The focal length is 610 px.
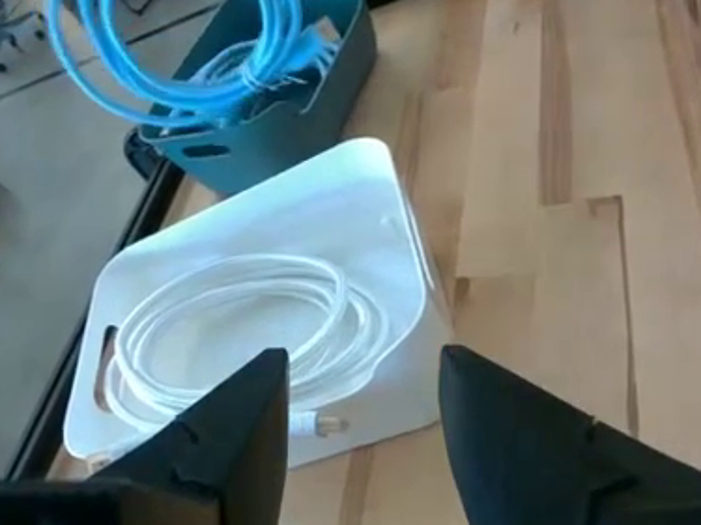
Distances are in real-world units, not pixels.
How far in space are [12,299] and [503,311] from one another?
2.724 metres

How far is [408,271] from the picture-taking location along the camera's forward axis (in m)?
0.337

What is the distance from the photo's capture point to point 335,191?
1.120 ft

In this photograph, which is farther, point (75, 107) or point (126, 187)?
point (75, 107)

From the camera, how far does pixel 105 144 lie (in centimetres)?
307.4

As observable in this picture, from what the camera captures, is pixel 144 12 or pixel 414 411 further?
pixel 144 12

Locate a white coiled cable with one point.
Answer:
(238, 326)

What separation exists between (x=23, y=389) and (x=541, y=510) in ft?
7.874

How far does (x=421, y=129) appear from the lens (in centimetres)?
43.1

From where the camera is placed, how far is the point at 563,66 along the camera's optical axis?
0.405 m

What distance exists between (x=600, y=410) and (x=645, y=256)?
0.081 m

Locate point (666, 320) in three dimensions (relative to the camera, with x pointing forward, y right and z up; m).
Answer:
(0.276, 0.139, -0.026)

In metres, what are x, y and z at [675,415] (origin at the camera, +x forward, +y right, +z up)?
(0.252, 0.130, -0.062)

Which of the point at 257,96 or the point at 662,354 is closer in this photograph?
the point at 662,354

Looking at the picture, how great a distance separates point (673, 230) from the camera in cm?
30.0

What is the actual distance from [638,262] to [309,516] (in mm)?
201

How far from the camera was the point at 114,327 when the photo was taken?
0.351 metres

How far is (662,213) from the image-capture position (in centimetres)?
30.8
